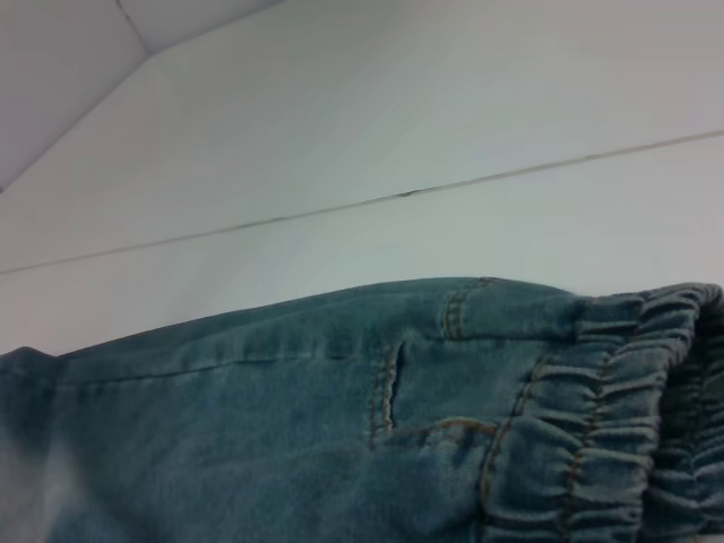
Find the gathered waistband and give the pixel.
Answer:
(598, 417)

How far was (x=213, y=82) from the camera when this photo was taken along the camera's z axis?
0.896 meters

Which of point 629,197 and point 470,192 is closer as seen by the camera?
point 629,197

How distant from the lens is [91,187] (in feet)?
2.563

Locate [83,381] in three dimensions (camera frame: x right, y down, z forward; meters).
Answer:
(-0.175, 0.066, 0.423)

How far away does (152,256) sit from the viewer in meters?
0.564

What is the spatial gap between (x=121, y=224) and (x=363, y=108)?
254 millimetres

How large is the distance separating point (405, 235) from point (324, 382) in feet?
0.447

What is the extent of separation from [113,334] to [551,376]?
1.180 feet

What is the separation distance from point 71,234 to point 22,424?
31.3 cm

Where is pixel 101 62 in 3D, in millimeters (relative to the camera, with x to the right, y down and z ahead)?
(-424, -334, 1097)

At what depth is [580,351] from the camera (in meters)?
0.225

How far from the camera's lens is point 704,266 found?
0.296 metres

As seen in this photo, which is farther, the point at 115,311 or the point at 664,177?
the point at 115,311

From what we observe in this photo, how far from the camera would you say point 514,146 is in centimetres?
44.1

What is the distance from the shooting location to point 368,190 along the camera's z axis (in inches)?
19.03

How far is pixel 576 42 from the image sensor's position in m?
0.514

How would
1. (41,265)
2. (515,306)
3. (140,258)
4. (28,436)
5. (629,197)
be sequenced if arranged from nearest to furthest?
1. (515,306)
2. (629,197)
3. (28,436)
4. (140,258)
5. (41,265)
